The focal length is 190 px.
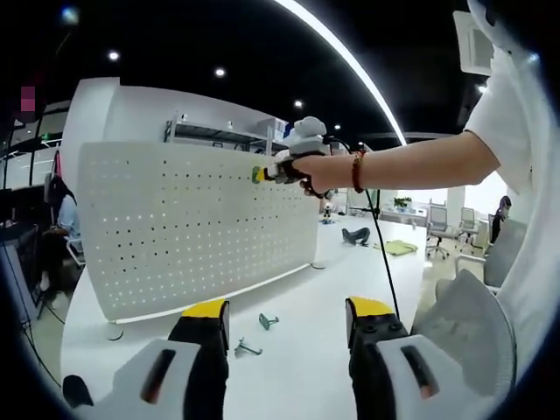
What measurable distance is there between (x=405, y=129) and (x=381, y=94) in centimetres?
254.8

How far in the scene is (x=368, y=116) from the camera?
3.82 metres

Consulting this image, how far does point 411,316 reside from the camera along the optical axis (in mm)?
334

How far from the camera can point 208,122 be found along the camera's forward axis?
8.410 feet

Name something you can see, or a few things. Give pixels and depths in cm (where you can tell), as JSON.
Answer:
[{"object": "yellow-green sheet", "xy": [398, 248], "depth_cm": 84.8}, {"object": "white table", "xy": [297, 367], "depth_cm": 23.2}, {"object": "white perforated mounting plate", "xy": [192, 227], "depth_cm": 35.9}, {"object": "cable", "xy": [386, 262]}]

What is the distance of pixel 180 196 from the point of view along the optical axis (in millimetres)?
331

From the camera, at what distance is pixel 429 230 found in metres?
2.81

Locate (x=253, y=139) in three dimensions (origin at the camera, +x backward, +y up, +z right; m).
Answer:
(-2.817, 1.221, -0.508)

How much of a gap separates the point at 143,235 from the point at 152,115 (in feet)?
8.83

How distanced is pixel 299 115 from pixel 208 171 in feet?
14.44

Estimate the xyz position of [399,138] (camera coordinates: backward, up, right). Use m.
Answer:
(-3.995, 2.049, 3.103)

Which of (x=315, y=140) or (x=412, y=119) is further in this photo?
(x=412, y=119)

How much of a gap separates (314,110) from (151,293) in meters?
4.54

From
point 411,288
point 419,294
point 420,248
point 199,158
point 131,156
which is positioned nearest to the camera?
point 131,156

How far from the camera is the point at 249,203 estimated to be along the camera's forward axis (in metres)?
0.46

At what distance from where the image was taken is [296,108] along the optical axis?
3.77m

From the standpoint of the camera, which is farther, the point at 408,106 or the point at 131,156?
the point at 408,106

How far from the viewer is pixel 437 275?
1.89 meters
